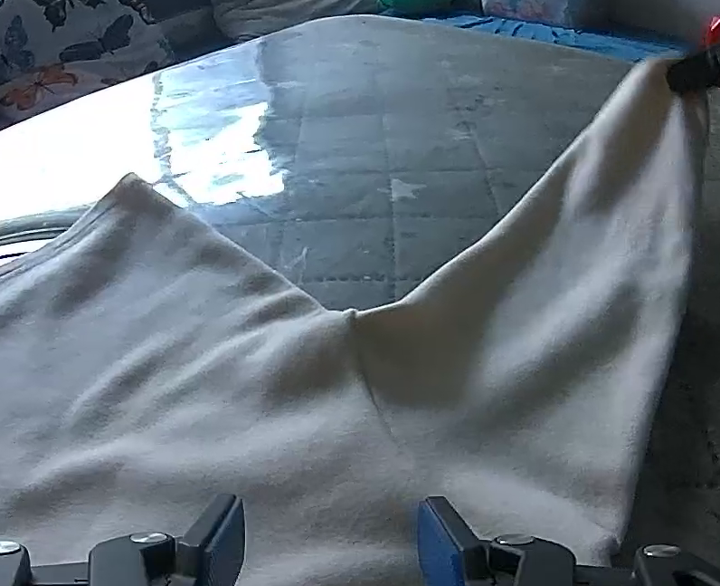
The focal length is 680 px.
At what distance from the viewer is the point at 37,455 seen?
212mm

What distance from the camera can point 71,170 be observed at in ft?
1.425

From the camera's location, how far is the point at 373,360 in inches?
8.85

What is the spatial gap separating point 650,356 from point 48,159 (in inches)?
16.91

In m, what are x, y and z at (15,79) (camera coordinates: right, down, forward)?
(-0.987, -0.640, 1.704)

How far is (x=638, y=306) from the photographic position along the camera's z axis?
0.232 meters

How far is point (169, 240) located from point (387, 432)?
0.172 metres

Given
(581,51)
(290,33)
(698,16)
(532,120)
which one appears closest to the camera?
(532,120)

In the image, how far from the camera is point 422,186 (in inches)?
14.33

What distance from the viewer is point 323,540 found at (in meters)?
0.170

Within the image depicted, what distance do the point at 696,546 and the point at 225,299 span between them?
202 mm

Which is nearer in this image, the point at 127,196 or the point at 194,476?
the point at 194,476

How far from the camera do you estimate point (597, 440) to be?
0.195 m

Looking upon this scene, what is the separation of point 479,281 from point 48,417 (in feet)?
0.556

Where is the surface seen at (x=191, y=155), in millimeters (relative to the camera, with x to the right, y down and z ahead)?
(-110, -92, 429)

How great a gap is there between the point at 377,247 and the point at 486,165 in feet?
0.365

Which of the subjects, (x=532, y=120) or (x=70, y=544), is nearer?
(x=70, y=544)

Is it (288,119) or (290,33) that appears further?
(290,33)

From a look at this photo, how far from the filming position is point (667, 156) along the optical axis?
0.265 m

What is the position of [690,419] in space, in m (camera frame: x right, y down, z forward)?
(0.113, 0.041, 0.207)

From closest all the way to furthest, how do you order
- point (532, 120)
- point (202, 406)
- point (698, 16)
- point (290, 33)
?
point (202, 406) < point (532, 120) < point (290, 33) < point (698, 16)

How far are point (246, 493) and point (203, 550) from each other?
8.3 cm

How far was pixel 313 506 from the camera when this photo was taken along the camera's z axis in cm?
18.0
